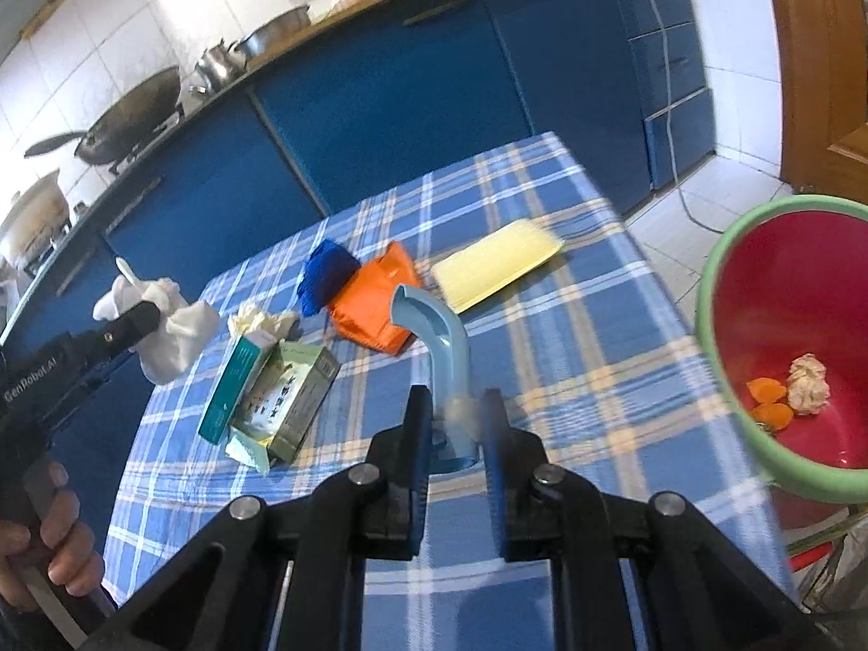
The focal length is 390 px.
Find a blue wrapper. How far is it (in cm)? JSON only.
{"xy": [326, 272], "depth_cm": 28.4}
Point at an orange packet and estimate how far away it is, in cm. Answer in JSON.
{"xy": [374, 300], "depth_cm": 27.6}
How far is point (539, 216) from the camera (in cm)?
31.5
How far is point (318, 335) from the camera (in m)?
0.322
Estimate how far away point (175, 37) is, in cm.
69.9
